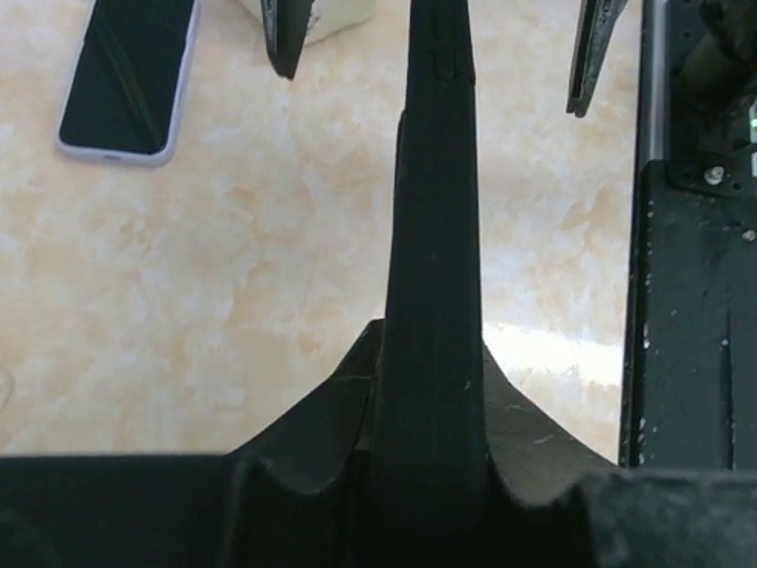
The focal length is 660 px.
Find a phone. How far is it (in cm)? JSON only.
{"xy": [120, 126], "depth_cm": 44.7}
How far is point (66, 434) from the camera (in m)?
0.38
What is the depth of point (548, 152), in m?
0.51
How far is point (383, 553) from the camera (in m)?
0.07
